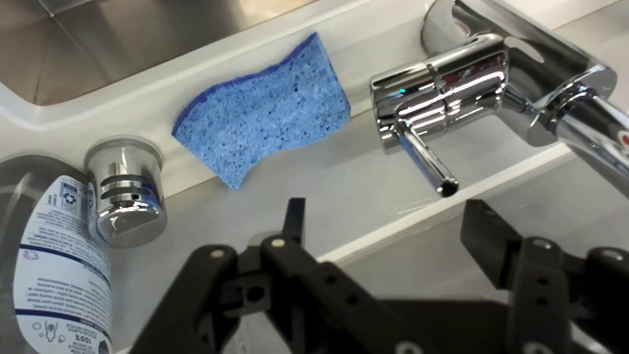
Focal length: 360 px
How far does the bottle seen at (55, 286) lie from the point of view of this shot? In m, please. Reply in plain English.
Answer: The depth of the bottle seen at (55, 286) is 0.170 metres.
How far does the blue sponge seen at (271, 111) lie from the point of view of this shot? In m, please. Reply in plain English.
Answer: The depth of the blue sponge seen at (271, 111) is 0.239 metres.
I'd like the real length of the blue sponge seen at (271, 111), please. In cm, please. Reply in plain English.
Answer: End to end, the blue sponge seen at (271, 111) spans about 10.4 centimetres.
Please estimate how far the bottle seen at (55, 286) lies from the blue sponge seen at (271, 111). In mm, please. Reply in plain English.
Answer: The 3D distance between the bottle seen at (55, 286) and the blue sponge seen at (271, 111) comes to 150 millimetres.
